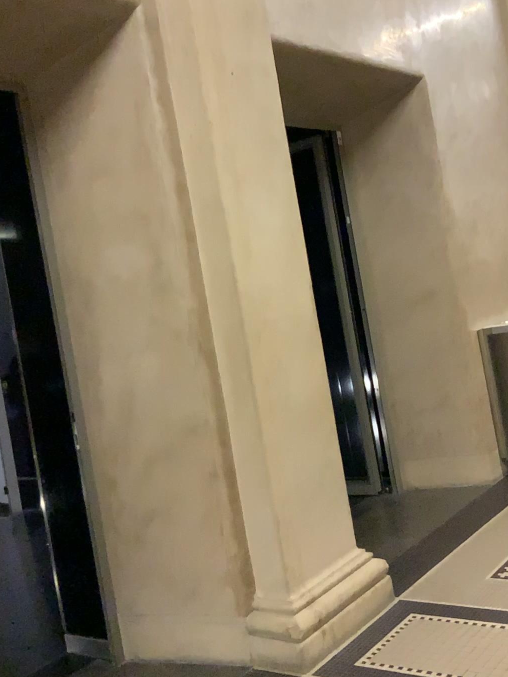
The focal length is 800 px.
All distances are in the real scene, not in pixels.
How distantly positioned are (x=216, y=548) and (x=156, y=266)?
1.19m

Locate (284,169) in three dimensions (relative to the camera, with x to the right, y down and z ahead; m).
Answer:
(0.14, -0.76, 3.56)

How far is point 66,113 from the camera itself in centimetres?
339

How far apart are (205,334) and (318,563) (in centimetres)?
112

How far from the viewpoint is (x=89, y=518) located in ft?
11.8

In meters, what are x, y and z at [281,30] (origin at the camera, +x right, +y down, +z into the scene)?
(0.13, -1.56, 3.98)

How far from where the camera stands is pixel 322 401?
140 inches

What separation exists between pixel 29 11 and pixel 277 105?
3.69ft

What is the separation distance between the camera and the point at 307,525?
346 cm

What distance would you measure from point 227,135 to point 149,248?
57cm

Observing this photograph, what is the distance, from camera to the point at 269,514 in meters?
3.29

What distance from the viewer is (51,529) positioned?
12.4 feet

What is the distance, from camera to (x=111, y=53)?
10.7ft

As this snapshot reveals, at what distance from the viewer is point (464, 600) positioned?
3.45 meters

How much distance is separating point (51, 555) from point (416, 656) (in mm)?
1712

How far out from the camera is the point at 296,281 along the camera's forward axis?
354 centimetres

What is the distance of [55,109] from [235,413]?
1510 millimetres

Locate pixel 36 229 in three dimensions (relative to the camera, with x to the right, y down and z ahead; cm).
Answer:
(-96, -49, 356)
